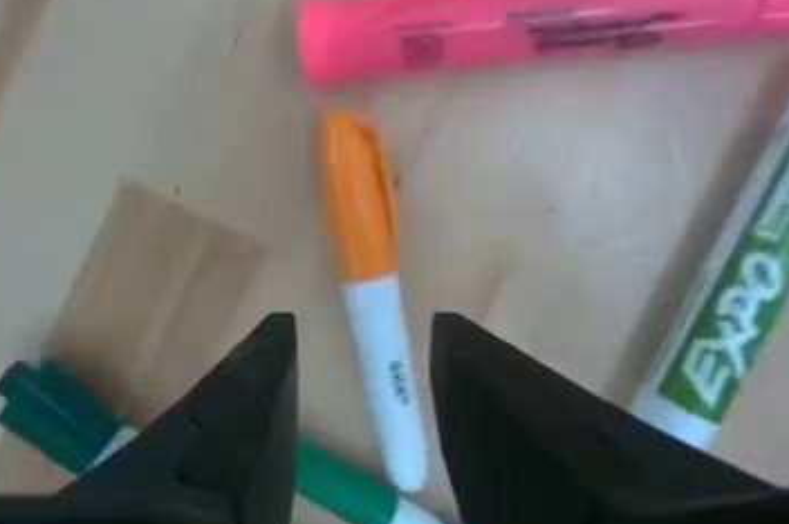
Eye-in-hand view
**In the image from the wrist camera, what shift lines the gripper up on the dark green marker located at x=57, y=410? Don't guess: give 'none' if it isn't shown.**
left by 6.3 centimetres, down by 4.1 centimetres

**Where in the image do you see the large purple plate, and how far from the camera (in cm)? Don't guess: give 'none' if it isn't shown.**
none

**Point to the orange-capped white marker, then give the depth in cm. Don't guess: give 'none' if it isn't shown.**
x=375, y=332, 16.0 centimetres

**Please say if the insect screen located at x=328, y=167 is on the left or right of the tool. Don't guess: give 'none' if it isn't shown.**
none

